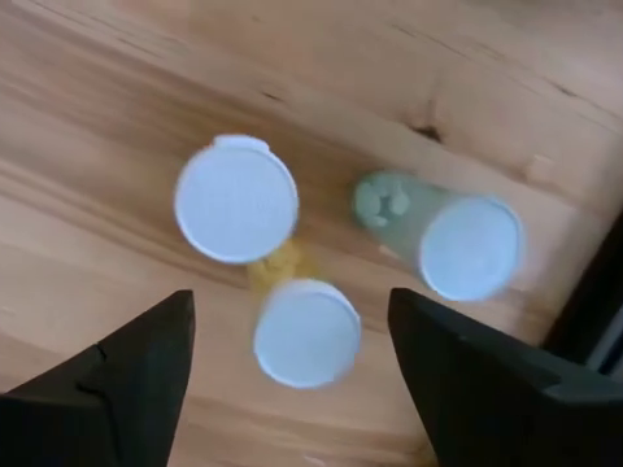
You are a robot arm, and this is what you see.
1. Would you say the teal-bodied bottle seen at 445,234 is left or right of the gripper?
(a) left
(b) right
b
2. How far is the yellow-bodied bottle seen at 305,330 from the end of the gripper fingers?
1.0 centimeters
